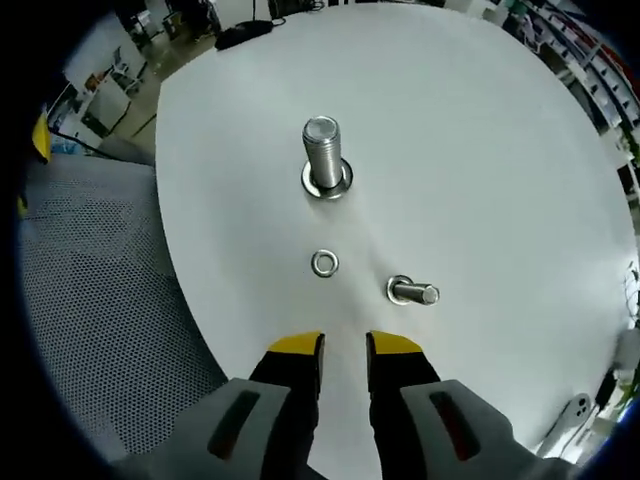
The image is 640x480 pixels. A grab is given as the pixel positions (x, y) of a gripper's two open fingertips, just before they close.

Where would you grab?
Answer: [[405, 319], [413, 265]]

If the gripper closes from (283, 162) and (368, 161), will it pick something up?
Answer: Yes

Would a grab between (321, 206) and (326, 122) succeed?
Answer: Yes

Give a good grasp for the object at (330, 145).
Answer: [[291, 163], [359, 160]]

